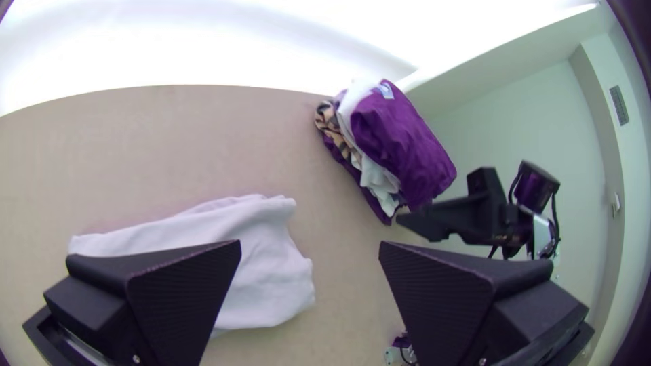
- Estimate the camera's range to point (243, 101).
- 394 mm
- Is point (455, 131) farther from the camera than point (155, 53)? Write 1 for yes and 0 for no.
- 1
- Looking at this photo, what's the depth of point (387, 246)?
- 89 mm
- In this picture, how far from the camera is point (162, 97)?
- 296 mm
